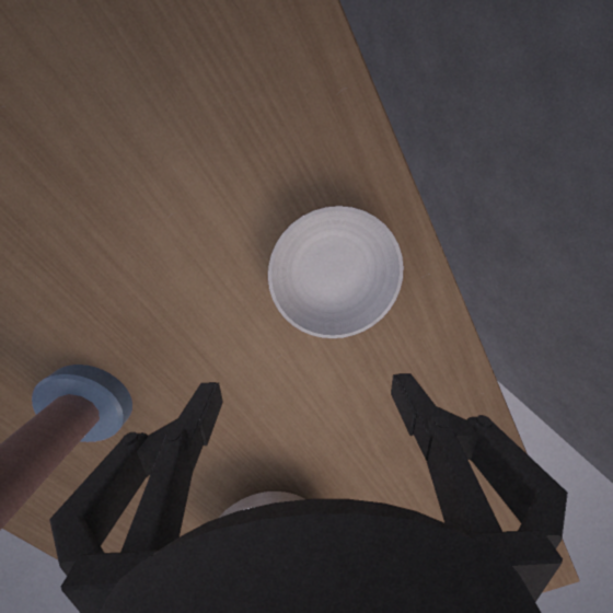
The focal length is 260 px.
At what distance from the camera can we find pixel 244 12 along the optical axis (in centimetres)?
17.7

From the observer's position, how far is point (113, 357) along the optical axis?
10.72 inches

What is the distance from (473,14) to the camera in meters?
0.29

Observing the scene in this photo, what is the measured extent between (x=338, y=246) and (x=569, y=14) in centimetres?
26.3

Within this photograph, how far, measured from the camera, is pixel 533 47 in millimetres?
250

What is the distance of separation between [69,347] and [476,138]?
0.57 meters

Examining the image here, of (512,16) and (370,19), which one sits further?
(370,19)

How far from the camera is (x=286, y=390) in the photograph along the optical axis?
0.29 meters

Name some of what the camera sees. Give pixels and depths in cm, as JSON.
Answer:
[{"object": "bowl", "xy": [335, 272], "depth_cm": 24.1}]

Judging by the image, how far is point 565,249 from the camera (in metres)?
0.34

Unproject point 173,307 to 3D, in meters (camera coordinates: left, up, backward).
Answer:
(0.129, -0.001, -0.254)

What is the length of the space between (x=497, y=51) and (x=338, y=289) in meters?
0.32

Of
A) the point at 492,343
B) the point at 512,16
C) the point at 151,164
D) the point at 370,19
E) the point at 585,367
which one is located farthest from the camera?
the point at 492,343

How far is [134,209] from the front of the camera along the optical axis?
0.22m

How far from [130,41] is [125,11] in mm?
15

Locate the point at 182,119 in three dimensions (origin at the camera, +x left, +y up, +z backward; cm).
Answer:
(9.4, 14.2, -19.9)

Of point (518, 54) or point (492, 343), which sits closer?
point (518, 54)

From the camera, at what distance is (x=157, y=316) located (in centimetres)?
25.7
